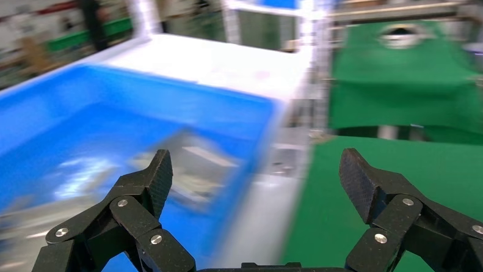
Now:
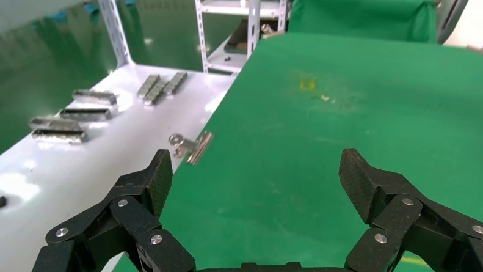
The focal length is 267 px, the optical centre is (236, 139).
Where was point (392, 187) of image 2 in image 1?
on the gripper
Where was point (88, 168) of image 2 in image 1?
out of view
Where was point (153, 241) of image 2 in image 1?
on the gripper
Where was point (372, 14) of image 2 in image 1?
[413, 98]
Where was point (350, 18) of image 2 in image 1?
[391, 102]
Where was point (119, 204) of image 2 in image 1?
on the gripper
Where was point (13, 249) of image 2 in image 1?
out of view
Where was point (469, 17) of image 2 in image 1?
out of view
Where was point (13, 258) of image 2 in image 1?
out of view
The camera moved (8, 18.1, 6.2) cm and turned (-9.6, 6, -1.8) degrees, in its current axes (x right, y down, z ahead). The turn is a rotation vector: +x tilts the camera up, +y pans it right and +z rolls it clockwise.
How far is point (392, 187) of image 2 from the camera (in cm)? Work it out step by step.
Same point in image 1: it moves with the camera, so can't triangulate
Depth by eye ≈ 11.5 cm
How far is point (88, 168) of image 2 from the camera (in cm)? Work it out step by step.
Same point in image 1: out of view, so can't triangulate
Depth by eye ≈ 56.9 cm
